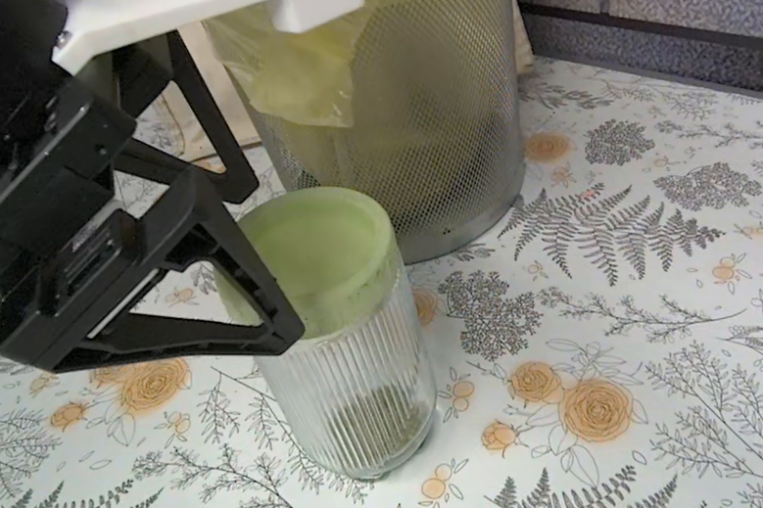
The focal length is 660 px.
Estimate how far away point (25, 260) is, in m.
0.19
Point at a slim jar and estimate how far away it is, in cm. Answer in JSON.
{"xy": [351, 382], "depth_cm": 30.4}
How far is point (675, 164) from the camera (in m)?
0.52
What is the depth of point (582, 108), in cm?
59.9
